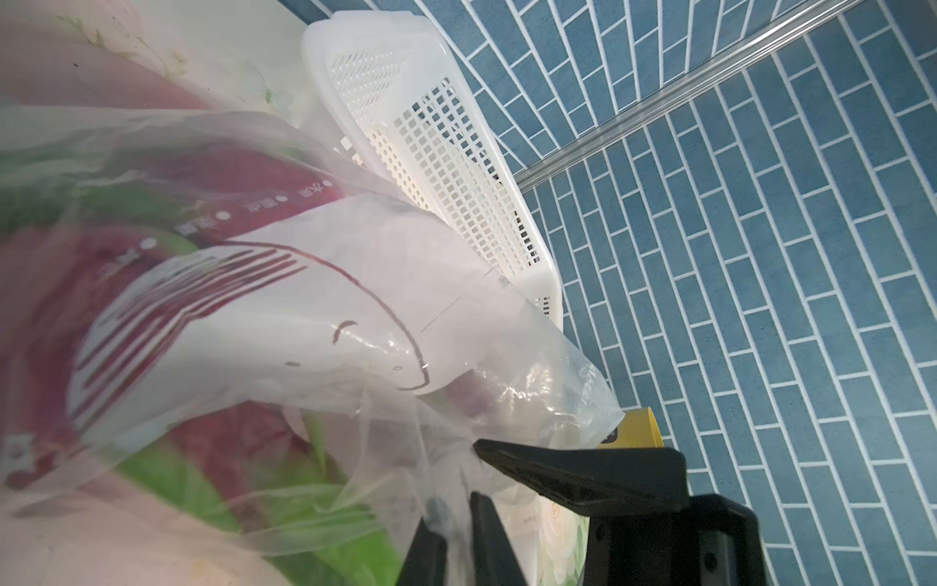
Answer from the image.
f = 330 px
Q: What is the lateral distance, with direction, from the gripper tips to the white perforated basket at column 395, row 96 (inches)?
A: Something like 2.8 inches left.
Q: Measured only along the gripper's pointing direction, how far away from the fingertips is the white perforated basket (inches)?
A: About 14.9 inches, forward only.
Q: In the camera on the hand, the white perforated basket is how much up or down from the gripper center line (inches)?
A: Nudge it 5.0 inches up.
